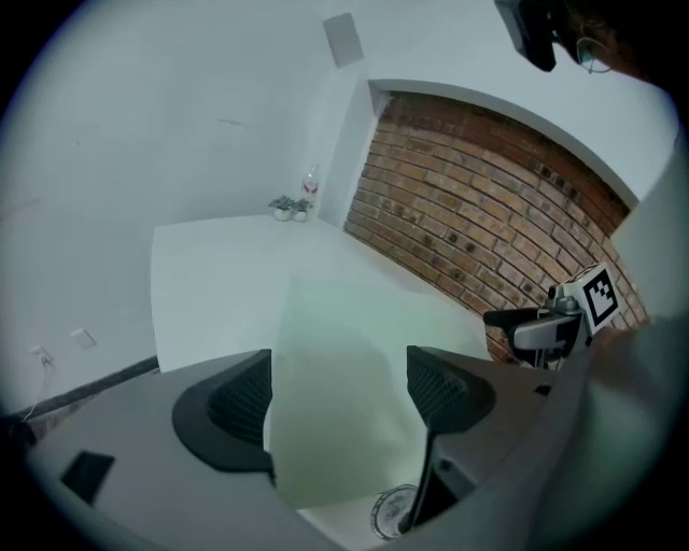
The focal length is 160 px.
Query: What's the spatial distance between point column 437, row 158 and point column 415, row 226? Measure in millimeters.
Result: 303 mm
Query: Please compare point column 352, row 137 and point column 451, row 169 and say which is nearer to the camera.
Result: Point column 451, row 169
Query: How far does point column 451, row 169 sit from point column 270, row 200? Measure in millimeters.
Result: 753 mm
